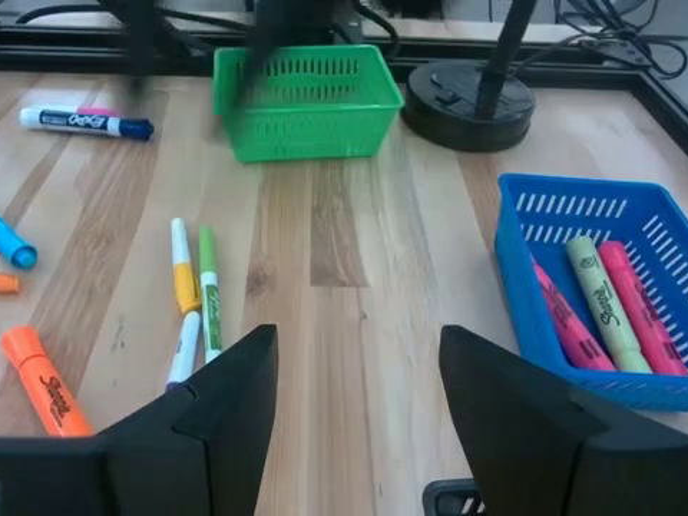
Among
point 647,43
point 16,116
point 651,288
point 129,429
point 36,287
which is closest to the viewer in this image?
point 129,429

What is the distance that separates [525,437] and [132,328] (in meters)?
0.26

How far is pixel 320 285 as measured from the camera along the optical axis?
31.8 cm

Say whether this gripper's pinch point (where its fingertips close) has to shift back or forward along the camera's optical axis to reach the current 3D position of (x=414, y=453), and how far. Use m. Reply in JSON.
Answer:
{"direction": "forward", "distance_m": 0.138}

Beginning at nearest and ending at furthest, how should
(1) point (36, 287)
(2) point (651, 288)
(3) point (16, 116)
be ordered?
1. (1) point (36, 287)
2. (2) point (651, 288)
3. (3) point (16, 116)

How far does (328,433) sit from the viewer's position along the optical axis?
0.25 meters

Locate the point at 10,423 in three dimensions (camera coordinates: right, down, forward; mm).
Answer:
(-179, 89, 236)

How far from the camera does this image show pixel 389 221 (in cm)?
36.6

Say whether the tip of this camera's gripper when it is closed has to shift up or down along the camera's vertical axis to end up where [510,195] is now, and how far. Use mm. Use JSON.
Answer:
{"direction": "up", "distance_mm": 60}

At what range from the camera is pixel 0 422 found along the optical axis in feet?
0.77

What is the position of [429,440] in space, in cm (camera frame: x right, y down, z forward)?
(4.5, 9.8, 25.3)

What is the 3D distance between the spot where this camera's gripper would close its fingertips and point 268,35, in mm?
106

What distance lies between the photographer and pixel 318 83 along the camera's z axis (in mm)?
454

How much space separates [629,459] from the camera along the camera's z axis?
0.05 meters

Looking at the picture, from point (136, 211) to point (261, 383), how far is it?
1.018 feet

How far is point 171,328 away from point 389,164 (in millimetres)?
235

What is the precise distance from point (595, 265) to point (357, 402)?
0.19 m

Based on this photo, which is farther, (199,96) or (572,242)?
(199,96)

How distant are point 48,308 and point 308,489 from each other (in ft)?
0.65

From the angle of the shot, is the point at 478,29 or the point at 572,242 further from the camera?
the point at 478,29

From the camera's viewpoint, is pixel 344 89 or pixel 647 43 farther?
pixel 647 43

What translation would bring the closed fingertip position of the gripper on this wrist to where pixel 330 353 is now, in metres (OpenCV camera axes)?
(-0.012, 0.039, 0.173)

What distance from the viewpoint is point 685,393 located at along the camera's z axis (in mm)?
240

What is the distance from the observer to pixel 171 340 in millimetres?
279

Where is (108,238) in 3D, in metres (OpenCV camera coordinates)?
(-0.173, -0.014, 0.329)

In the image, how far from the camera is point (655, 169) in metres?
0.44

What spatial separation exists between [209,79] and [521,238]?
37.2cm
